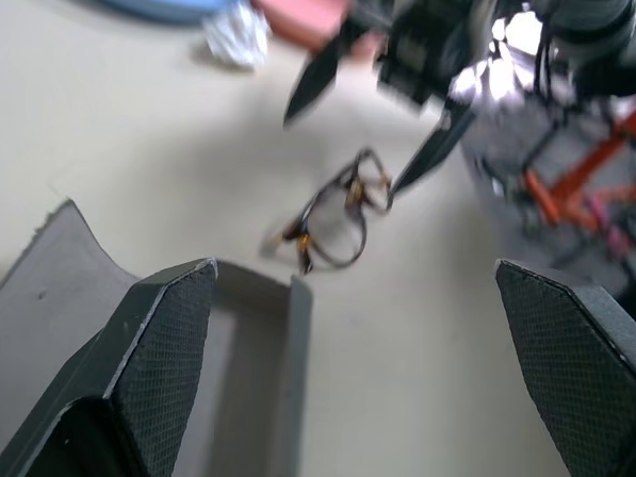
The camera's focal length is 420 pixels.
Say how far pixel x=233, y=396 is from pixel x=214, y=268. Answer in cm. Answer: 9.3 cm
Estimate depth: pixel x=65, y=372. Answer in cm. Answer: 5.9 cm
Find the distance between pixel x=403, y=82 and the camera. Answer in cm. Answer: 26.0 cm
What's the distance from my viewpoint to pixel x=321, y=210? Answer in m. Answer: 0.281 m
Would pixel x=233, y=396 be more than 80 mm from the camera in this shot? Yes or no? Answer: Yes
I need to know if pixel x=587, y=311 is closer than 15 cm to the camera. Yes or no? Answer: Yes
